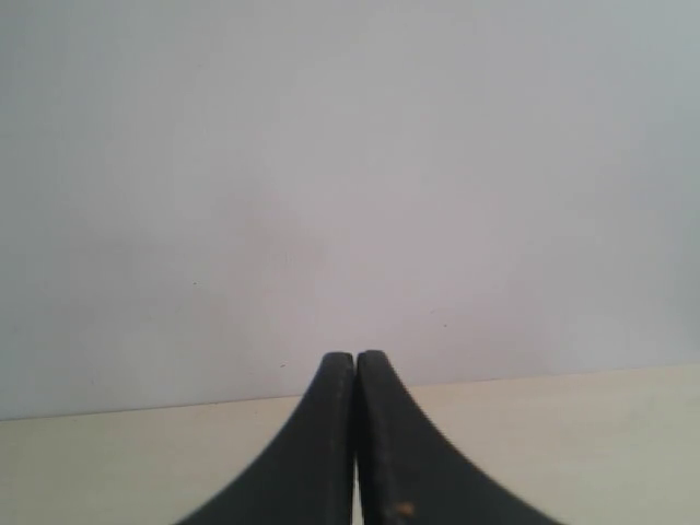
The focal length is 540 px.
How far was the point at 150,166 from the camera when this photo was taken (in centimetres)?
60.0

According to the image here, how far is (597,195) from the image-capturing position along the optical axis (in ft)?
1.967

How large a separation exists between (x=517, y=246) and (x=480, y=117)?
15.6cm

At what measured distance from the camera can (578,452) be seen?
542 mm

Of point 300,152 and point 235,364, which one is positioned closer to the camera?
point 300,152

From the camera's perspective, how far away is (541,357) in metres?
0.670

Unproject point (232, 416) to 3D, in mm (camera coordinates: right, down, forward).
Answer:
(-143, 216, 666)

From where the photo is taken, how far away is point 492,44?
54.7 cm

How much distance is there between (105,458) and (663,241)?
0.675 meters

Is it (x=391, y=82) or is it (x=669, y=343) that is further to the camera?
(x=669, y=343)

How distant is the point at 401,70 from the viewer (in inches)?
21.95

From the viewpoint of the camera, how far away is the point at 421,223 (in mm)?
615

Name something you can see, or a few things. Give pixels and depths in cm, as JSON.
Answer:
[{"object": "table", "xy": [614, 439], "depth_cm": 55.5}]

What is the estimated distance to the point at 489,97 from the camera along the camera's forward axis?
1.855ft

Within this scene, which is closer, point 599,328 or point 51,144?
point 51,144

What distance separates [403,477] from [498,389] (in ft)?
2.071

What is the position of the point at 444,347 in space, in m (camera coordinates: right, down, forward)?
(0.119, 0.132, 0.668)

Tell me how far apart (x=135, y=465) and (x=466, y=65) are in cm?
55.4
